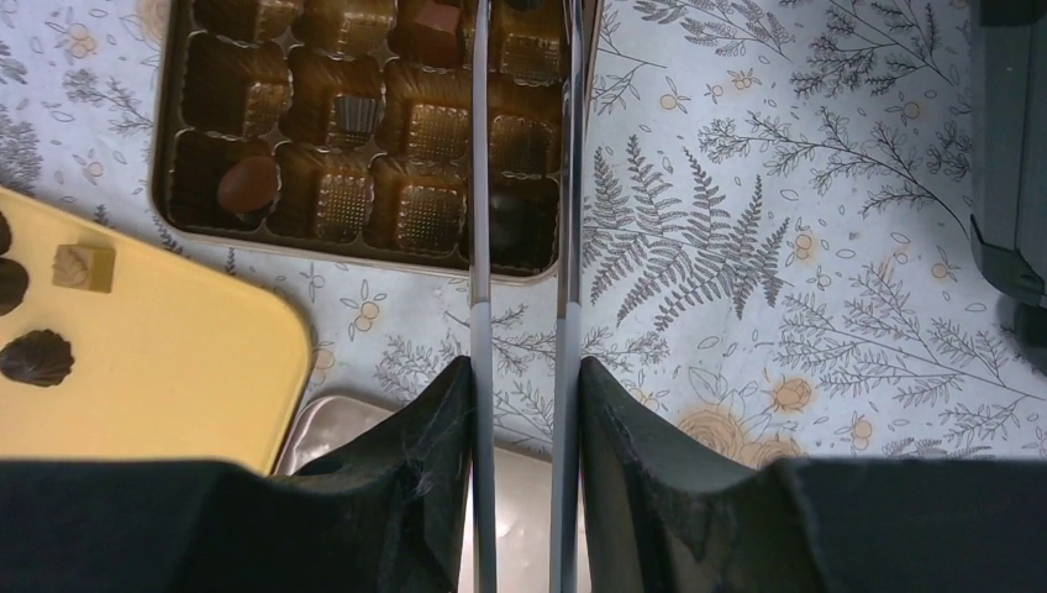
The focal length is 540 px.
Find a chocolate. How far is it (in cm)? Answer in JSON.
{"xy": [37, 358], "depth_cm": 26.9}
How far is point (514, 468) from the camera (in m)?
0.29
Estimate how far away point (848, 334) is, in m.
0.29
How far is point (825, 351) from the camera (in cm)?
29.2
